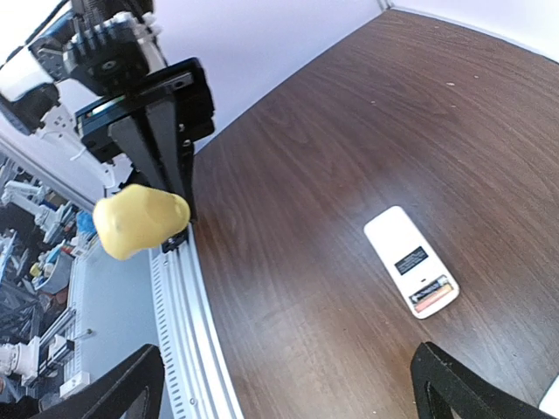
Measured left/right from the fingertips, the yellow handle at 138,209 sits 3.7 cm left.
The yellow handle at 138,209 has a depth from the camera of 6.6 cm.
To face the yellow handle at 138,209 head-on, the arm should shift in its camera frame up.
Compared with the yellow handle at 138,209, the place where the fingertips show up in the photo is lower.
